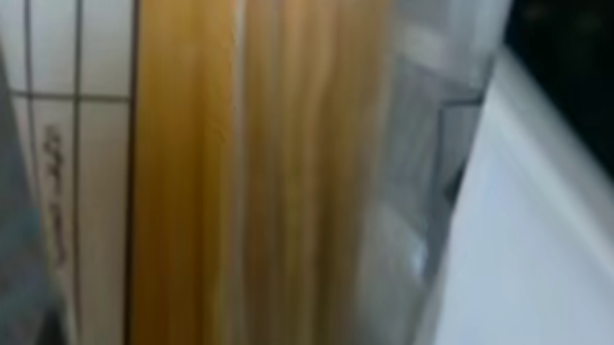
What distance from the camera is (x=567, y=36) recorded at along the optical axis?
1.530 feet

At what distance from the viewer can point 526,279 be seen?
1.538 feet

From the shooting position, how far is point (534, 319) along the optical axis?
0.475 meters

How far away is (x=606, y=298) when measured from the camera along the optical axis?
44.9cm

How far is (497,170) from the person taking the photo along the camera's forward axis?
45.5cm

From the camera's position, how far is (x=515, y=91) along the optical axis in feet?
1.522

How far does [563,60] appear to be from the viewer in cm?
47.2

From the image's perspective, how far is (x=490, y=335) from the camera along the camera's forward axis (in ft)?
1.622

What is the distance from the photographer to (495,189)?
45.9 centimetres
